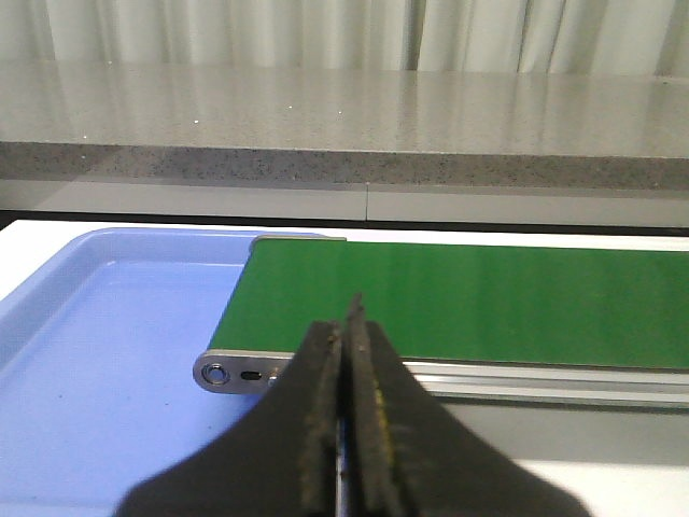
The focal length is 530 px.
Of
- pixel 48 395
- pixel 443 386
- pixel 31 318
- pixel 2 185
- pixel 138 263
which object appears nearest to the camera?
pixel 443 386

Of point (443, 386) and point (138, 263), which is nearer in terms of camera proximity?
point (443, 386)

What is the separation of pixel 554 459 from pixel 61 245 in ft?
1.68

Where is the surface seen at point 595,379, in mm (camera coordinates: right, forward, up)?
(141, 299, -81)

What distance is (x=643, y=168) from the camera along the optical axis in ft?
1.92

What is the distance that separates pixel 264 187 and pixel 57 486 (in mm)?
381

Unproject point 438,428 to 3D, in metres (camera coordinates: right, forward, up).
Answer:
(0.013, 0.075, -0.027)

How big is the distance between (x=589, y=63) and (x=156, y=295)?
1056mm

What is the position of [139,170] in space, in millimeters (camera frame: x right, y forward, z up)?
(-236, 607, 73)

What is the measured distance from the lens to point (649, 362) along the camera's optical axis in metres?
0.30

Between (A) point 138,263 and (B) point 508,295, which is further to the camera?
(A) point 138,263

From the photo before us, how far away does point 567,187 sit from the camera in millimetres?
601

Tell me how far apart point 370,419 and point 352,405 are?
11 mm

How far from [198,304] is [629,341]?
336mm

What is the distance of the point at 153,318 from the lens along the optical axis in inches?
17.62

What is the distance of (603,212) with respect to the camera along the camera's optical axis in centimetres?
61.6

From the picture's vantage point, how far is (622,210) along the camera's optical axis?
0.61m

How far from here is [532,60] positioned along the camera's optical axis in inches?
43.98

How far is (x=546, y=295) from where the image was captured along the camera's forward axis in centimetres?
36.8

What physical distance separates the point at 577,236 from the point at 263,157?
372 millimetres

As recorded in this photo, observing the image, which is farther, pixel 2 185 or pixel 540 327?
pixel 2 185

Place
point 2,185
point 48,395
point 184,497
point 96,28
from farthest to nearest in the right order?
point 96,28
point 2,185
point 48,395
point 184,497

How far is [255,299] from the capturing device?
0.36m
